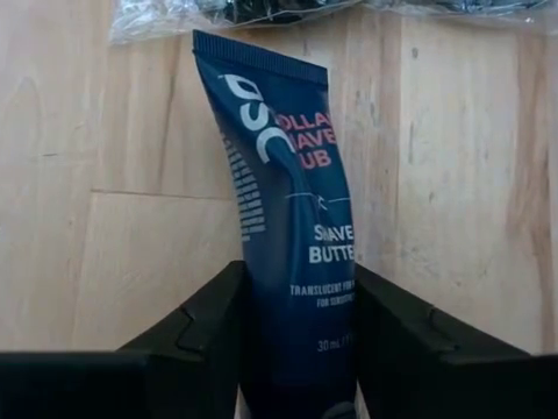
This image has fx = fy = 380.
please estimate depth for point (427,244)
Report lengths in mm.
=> 112 mm
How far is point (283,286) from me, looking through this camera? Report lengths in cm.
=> 8.0 cm
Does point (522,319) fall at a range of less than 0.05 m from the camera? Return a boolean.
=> False
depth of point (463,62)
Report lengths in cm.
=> 12.1 cm
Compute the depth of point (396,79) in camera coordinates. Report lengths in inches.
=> 4.7 in
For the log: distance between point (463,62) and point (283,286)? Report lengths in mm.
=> 93 mm
